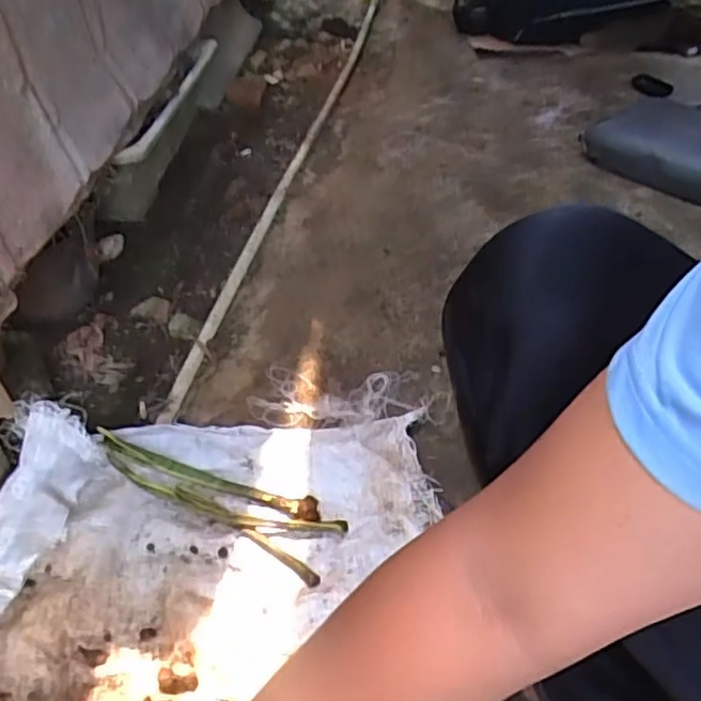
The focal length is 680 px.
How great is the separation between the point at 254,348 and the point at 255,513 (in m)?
0.30

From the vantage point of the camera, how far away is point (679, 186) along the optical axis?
1.25 meters

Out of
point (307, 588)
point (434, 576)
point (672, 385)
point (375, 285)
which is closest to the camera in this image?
point (672, 385)

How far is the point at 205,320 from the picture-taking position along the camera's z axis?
3.494 ft

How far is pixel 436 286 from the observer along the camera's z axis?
99.9cm

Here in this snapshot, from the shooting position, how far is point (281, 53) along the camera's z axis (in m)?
1.70

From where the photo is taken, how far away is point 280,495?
825 millimetres

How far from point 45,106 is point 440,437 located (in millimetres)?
614

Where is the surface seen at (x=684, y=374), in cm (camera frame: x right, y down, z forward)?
(13.3, 1.0, 27.0)

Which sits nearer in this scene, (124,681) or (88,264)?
(124,681)

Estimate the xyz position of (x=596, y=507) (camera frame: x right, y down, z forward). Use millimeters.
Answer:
(109, 69, 299)

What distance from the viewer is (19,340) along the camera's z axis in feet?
2.99

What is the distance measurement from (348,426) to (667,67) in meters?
1.40

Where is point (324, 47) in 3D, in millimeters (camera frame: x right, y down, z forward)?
(-66, -758, 1693)

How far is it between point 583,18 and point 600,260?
156.0 cm

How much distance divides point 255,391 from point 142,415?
0.510 feet

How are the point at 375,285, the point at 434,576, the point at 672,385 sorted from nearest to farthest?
the point at 672,385 < the point at 434,576 < the point at 375,285

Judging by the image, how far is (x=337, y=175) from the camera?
1313mm

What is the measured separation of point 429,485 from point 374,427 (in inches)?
4.10

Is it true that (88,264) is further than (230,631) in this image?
Yes

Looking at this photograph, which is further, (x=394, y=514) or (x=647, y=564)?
(x=394, y=514)

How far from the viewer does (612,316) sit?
1.222 ft

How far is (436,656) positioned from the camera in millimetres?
355
